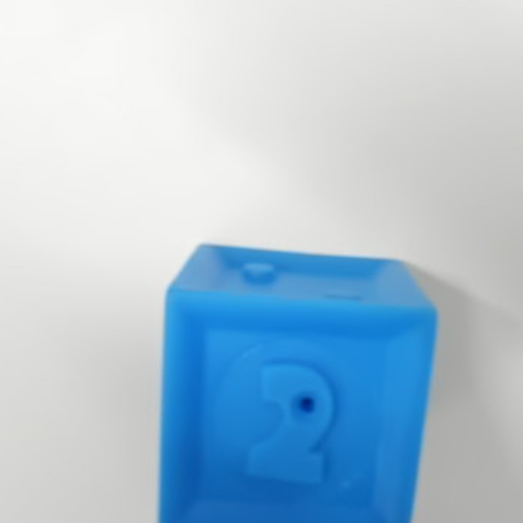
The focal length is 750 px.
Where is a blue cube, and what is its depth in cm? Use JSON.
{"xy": [299, 354], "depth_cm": 15.4}
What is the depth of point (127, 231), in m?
0.194
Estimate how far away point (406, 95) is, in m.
0.185
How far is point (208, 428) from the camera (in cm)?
15.8
